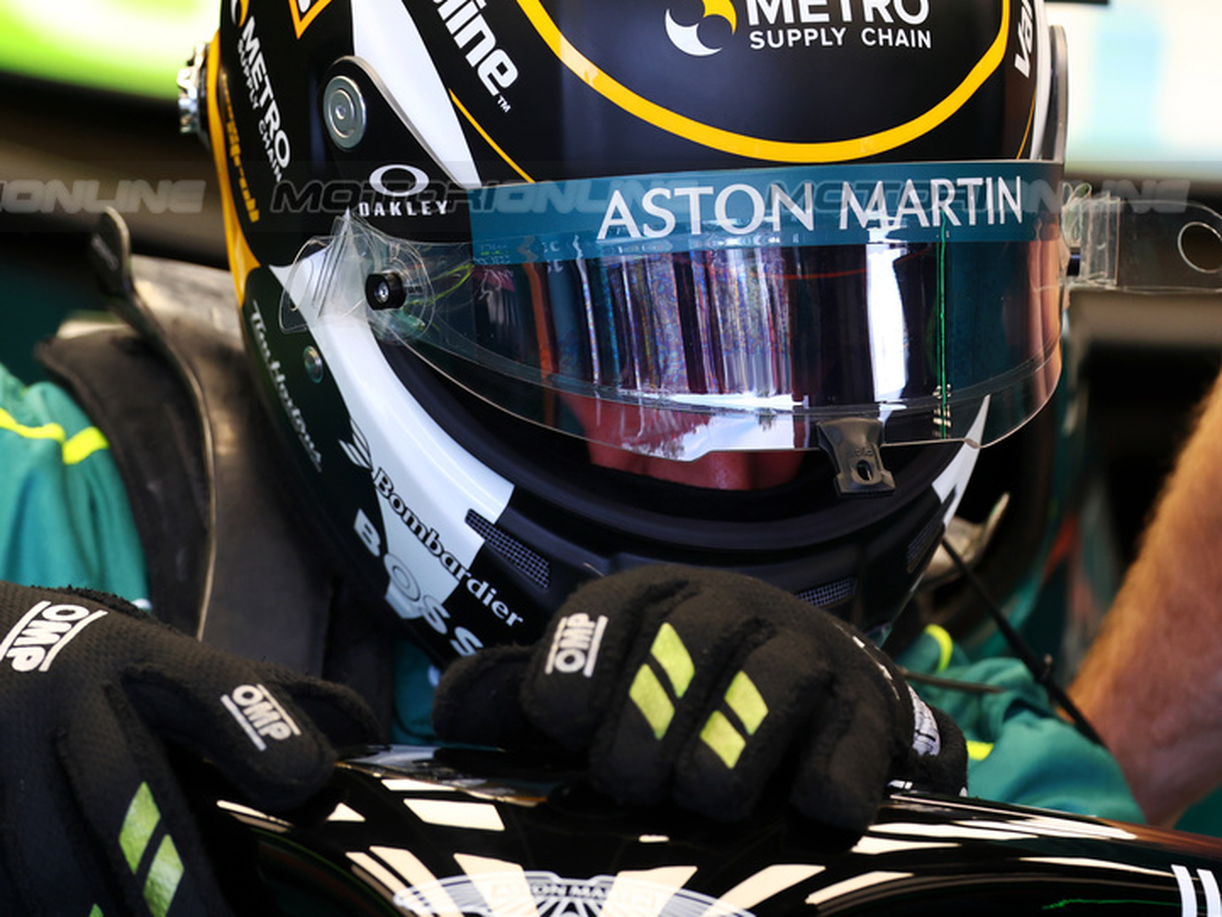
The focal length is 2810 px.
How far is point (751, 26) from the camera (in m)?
0.822
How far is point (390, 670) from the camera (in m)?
0.944
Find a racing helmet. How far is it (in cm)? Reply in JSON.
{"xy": [629, 119], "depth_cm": 82.5}
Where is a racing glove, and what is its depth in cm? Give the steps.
Location: (709, 700)
Endpoints: (455, 665), (963, 739)
Span in pixels = √((963 − 455)² + (739 − 665)²) = 513 px
True span ≈ 12.9 cm
Depth = focal length × true span / span in pixels = 2810 × 12.9 / 513 = 70.7 cm
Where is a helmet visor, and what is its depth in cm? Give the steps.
Location: (733, 305)
Endpoints: (299, 305), (1205, 214)
Span in pixels = √((1205 − 299)² + (305 − 214)²) = 911 px
True span ≈ 26.8 cm
Depth = focal length × true span / span in pixels = 2810 × 26.8 / 911 = 82.7 cm
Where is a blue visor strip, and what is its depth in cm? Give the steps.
Location: (768, 211)
Endpoints: (473, 222), (1061, 197)
Span in pixels = √((1061 − 473)² + (222 − 197)²) = 589 px
True span ≈ 17.1 cm
Depth = focal length × true span / span in pixels = 2810 × 17.1 / 589 = 81.6 cm
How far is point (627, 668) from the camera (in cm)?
70.8
